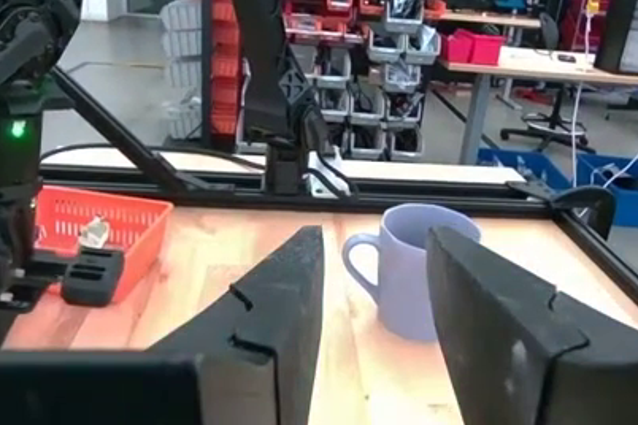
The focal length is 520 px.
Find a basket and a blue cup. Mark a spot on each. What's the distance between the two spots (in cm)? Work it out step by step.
Basket: pixel (69, 208), depth ≈ 53.8 cm
Blue cup: pixel (400, 292), depth ≈ 43.5 cm
Offset across the image ≈ 33.8 cm
Depth offset = 53.8 - 43.5 = 10.3 cm
Distance = √(offset across the image² + depth offset²) = √(33.8² + 10.3²) = 35.3 cm
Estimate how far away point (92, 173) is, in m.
0.67
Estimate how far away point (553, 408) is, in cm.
5.9
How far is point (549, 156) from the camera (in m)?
3.18
